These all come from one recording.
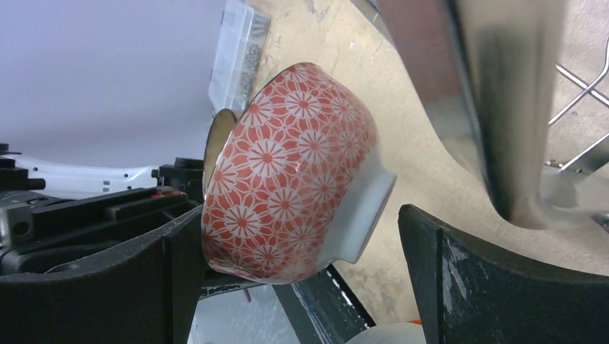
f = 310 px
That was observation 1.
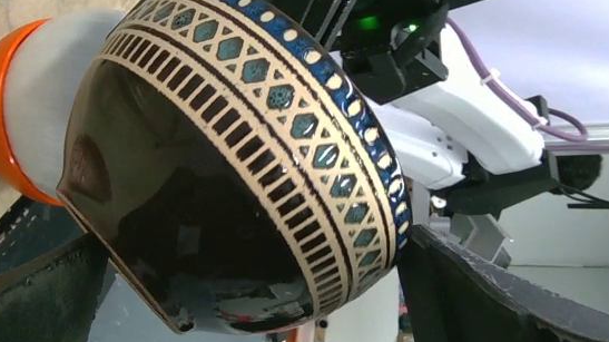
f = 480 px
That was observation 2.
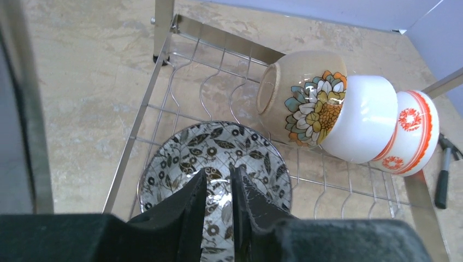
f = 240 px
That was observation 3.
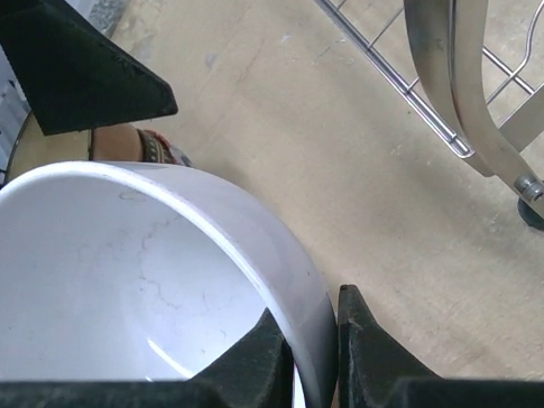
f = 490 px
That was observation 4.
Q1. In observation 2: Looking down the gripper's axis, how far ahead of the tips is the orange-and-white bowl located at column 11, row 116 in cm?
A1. About 9.2 cm

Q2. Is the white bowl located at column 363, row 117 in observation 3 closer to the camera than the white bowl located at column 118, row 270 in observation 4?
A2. No

